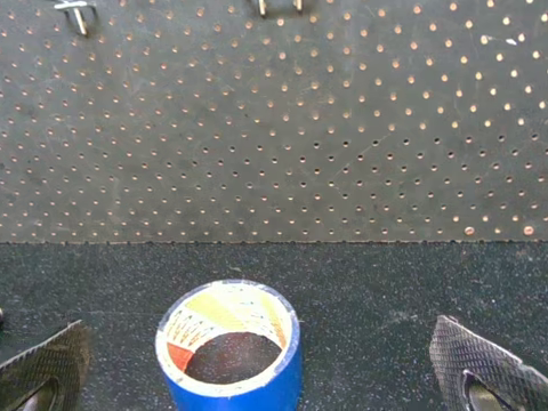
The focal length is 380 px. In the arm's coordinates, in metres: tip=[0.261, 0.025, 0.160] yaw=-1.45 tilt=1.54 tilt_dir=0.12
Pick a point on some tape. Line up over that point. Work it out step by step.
Tape: at (228, 345)
Where the gripper would land: below the image
Error right in the image ≈ -0.040 m
Error up in the image ≈ 0.122 m
Image right, in the arm's axes = (cos(yaw), sin(yaw)) = (cos(-1.45), sin(-1.45)) = (0.121, -0.993)
Image up, in the arm's axes = (-sin(yaw), cos(yaw)) = (0.993, 0.121)
Move = error right * image right + error up * image up = -0.040 * (0.121, -0.993) + 0.122 * (0.993, 0.121) = (0.116, 0.054) m
Target = tip + move = (0.261, 0.025) + (0.116, 0.054) = (0.377, 0.079) m
Length of the move = sqrt(0.116^2 + 0.054^2) = 0.128 m
Already lined up (within 0.02 m)? 0.128 >= 0.02, so no
